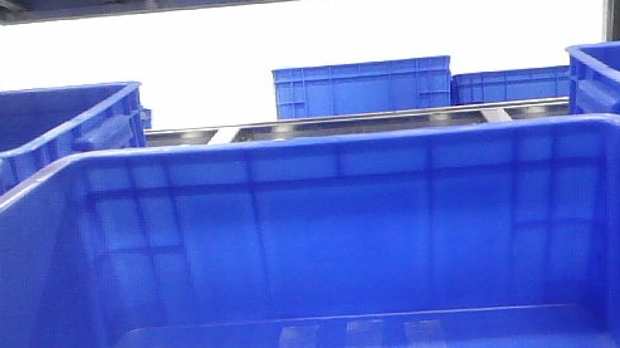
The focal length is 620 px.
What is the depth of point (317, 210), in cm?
49.0
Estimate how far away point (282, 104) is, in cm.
150.2
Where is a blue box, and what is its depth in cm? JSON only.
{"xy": [410, 82], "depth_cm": 148.6}
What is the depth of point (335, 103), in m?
1.50
